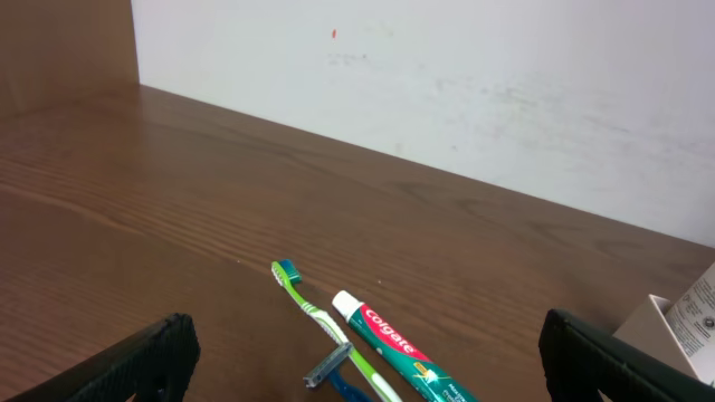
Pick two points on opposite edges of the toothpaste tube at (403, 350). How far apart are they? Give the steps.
Physical size ≈ 2.1 cm
Edges: (392, 364), (410, 343)
Apparent size = √((410 - 392)² + (364 - 343)²) = 28 px
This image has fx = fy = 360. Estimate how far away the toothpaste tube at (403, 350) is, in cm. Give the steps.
Depth = focal length · physical size / apparent size = 360 · 2.1 / 28 = 27.0 cm
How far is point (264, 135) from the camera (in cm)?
59.4
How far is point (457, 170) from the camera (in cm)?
61.4
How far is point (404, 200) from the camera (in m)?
0.508
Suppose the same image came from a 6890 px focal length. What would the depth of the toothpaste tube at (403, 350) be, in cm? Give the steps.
Depth = focal length · physical size / apparent size = 6890 · 2.1 / 28 = 516.8 cm
